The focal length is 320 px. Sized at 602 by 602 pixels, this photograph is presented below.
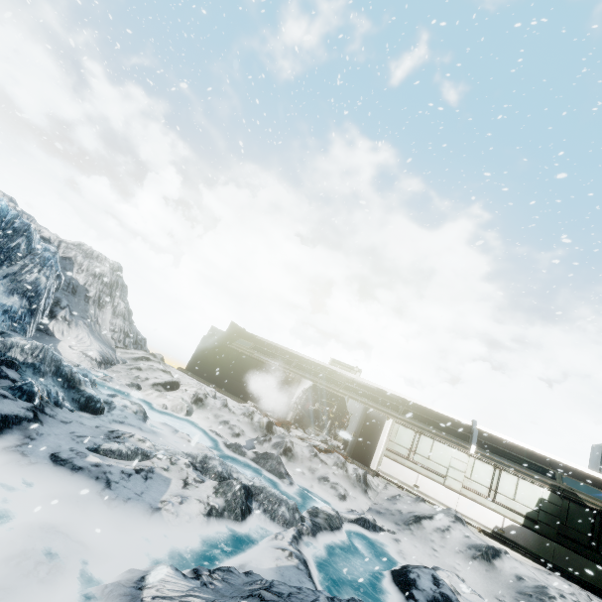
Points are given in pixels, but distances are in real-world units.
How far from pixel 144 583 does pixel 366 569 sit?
646cm

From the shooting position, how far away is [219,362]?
2207 cm

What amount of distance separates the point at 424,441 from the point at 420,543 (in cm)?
605

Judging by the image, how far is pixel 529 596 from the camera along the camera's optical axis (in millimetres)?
9084

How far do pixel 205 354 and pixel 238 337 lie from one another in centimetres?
259

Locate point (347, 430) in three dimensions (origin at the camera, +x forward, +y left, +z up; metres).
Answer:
(17.04, -2.50, -6.98)

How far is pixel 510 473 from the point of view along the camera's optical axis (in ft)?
47.0

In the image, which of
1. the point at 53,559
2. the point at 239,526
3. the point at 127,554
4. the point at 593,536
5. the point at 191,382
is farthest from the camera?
the point at 191,382

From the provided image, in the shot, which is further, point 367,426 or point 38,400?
point 367,426

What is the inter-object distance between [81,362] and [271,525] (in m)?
11.8

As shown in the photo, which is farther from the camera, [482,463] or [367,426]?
[367,426]

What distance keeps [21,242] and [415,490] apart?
76.2ft

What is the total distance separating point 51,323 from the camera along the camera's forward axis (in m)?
15.6

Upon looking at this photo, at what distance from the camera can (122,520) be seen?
16.7 feet

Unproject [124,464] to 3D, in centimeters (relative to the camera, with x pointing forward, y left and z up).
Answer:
(638, 349, -325)

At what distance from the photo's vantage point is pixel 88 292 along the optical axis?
19583 mm

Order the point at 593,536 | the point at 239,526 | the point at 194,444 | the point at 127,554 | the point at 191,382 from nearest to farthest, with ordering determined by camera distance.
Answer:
the point at 127,554 → the point at 239,526 → the point at 194,444 → the point at 593,536 → the point at 191,382

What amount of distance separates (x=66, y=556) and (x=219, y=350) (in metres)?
18.8

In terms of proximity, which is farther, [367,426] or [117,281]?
[117,281]

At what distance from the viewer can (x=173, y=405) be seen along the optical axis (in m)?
13.7

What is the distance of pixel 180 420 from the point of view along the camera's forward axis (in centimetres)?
1352

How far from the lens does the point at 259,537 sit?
6847mm

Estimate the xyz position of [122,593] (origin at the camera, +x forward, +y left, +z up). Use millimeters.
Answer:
(3665, 2012, -3311)
